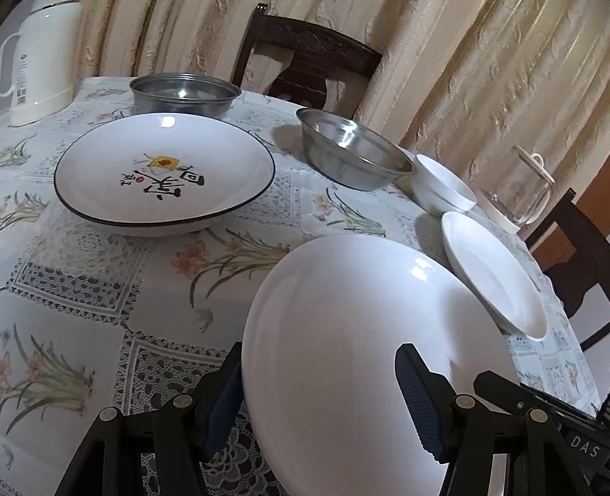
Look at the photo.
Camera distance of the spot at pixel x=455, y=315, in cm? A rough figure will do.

About 19 cm

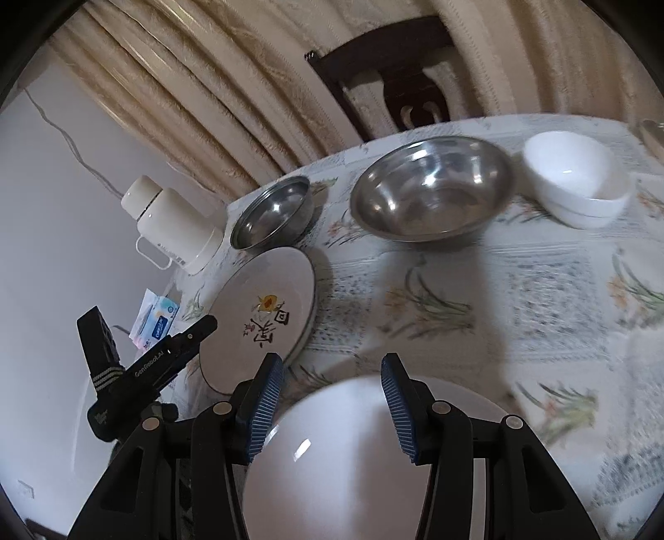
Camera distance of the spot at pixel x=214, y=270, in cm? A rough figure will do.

About 46 cm

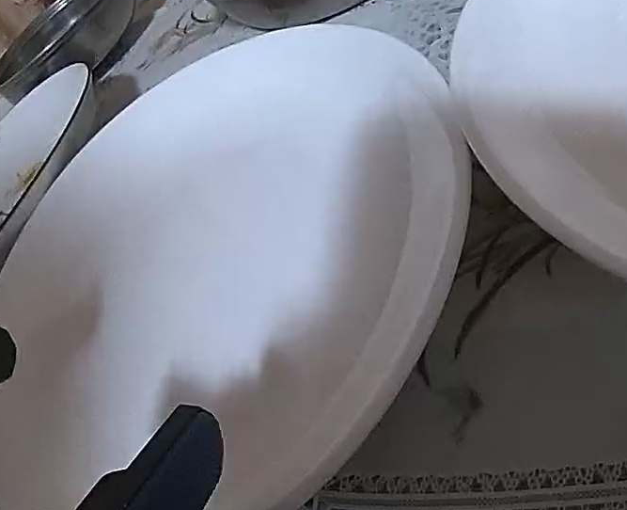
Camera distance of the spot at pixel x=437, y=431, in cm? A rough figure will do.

About 13 cm

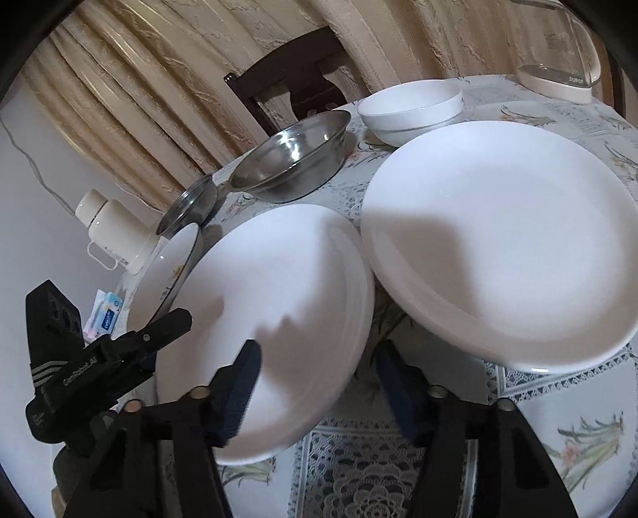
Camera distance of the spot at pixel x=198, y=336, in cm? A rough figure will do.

About 20 cm

